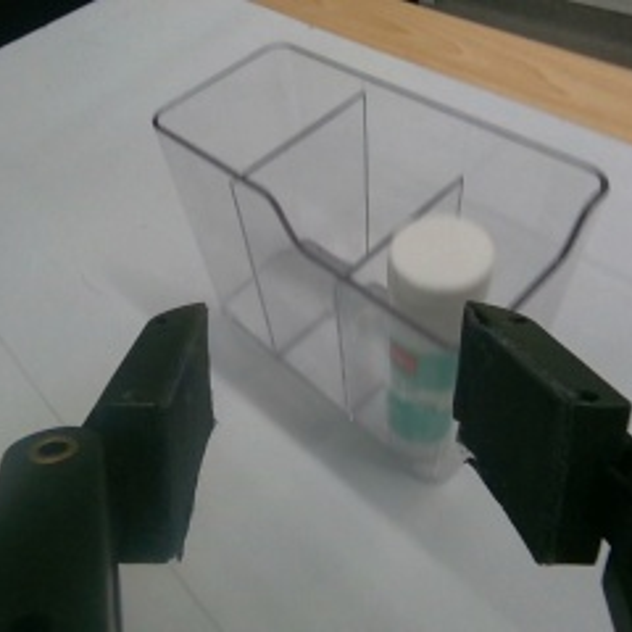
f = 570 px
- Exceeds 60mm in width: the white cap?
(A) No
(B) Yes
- (A)
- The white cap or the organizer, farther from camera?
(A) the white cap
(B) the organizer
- (B)
